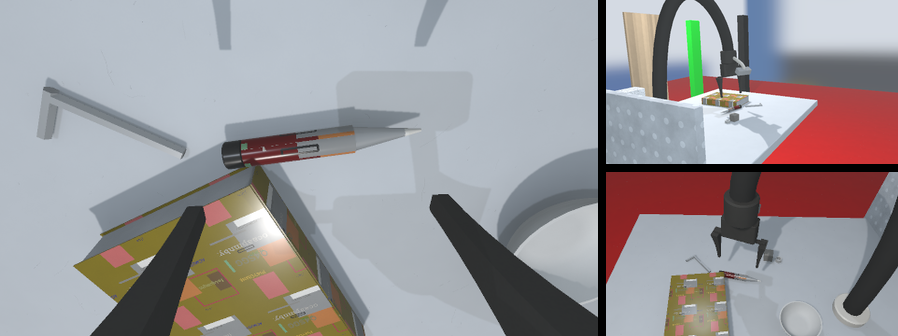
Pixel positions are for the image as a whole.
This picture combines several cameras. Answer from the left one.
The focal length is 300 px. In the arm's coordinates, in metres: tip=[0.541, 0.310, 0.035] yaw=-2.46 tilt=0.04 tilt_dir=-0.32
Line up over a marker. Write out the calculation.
Marker: pixel (306, 145)
Spot straight below the gripper: (310, 152)
Error right in the picture ≈ -0.003 m
Error up in the picture ≈ 0.005 m
Picture right, in the arm's axes = (cos(yaw), sin(yaw)) = (cos(-2.46), sin(-2.46)) = (-0.777, -0.630)
Picture up, in the arm's axes = (-sin(yaw), cos(yaw)) = (0.630, -0.777)
Move = error right · picture right + error up · picture up = -0.003 · (-0.777, -0.630) + 0.005 · (0.630, -0.777) = (0.005, -0.002) m
New position = tip + move = (0.541, 0.310) + (0.005, -0.002) = (0.546, 0.308) m
Distance to move = √(0.005² + (-0.002)²) = 0.005 m
Lined up to begin with (within 0.02 m)? 0.005 < 0.02, so yes
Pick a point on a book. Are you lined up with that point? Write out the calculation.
Book: pixel (232, 264)
Spot straight below the gripper: (310, 152)
Error right in the picture ≈ -0.054 m
Error up in the picture ≈ -0.073 m
Picture right, in the arm's axes = (cos(yaw), sin(yaw)) = (cos(-2.46), sin(-2.46)) = (-0.777, -0.630)
Picture up, in the arm's axes = (-sin(yaw), cos(yaw)) = (0.630, -0.777)
Move = error right · picture right + error up · picture up = -0.054 · (-0.777, -0.630) + (-0.073) · (0.630, -0.777) = (-0.004, 0.091) m
New position = tip + move = (0.541, 0.310) + (-0.004, 0.091) = (0.537, 0.401) m
Distance to move = √((-0.004)² + 0.091²) = 0.091 m
Lined up (within 0.02 m)? 0.091 ≥ 0.02, so no
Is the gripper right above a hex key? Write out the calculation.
Hex key: pixel (98, 118)
Spot straight below the gripper: (310, 152)
Error right in the picture ≈ -0.123 m
Error up in the picture ≈ 0.023 m
Picture right, in the arm's axes = (cos(yaw), sin(yaw)) = (cos(-2.46), sin(-2.46)) = (-0.777, -0.630)
Picture up, in the arm's axes = (-sin(yaw), cos(yaw)) = (0.630, -0.777)
Move = error right · picture right + error up · picture up = -0.123 · (-0.777, -0.630) + 0.023 · (0.630, -0.777) = (0.110, 0.060) m
New position = tip + move = (0.541, 0.310) + (0.110, 0.060) = (0.651, 0.370) m
Distance to move = √(0.110² + 0.060²) = 0.125 m
Lined up (within 0.02 m)? 0.125 ≥ 0.02, so no
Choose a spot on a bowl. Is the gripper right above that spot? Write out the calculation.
Bowl: pixel (562, 246)
Spot straight below the gripper: (310, 152)
Error right in the picture ≈ 0.196 m
Error up in the picture ≈ -0.096 m
Picture right, in the arm's axes = (cos(yaw), sin(yaw)) = (cos(-2.46), sin(-2.46)) = (-0.777, -0.630)
Picture up, in the arm's axes = (-sin(yaw), cos(yaw)) = (0.630, -0.777)
Move = error right · picture right + error up · picture up = 0.196 · (-0.777, -0.630) + (-0.096) · (0.630, -0.777) = (-0.213, -0.049) m
New position = tip + move = (0.541, 0.310) + (-0.213, -0.049) = (0.328, 0.261) m
Distance to move = √((-0.213)² + (-0.049)²) = 0.219 m
Lined up (within 0.02 m)? 0.219 ≥ 0.02, so no
